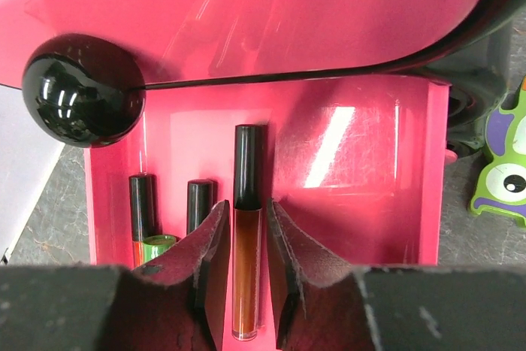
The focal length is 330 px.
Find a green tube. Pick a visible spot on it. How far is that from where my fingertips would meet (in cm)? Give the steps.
Where the fingertips would meet: at (248, 208), depth ≈ 15.0 cm
Green tube: at (156, 243), depth ≈ 17.9 cm
Ahead = object depth - fingertip depth = 17.9 - 15.0 = 2.9 cm
Right of the fingertips ≈ -5.1 cm
Down from the fingertips ≈ 2.3 cm
Straight-line distance = sqrt(ahead^2 + right^2 + down^2) = sqrt(2.9^2 + (-5.1)^2 + 2.3^2) = 6.3 cm
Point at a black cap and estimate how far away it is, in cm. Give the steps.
Location: (141, 181)
Edges: (141, 174), (143, 240)
Apparent size = sqrt((143 - 141)^2 + (240 - 174)^2) = 66 px
Actual size ≈ 3.8 cm
Distance = focal length * actual size / apparent size = 330 * 3.8 / 66 = 19.0 cm
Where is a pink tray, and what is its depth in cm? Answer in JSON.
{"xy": [353, 173], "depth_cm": 13.0}
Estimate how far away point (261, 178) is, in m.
0.145
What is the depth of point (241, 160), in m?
0.139
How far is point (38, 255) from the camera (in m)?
0.362
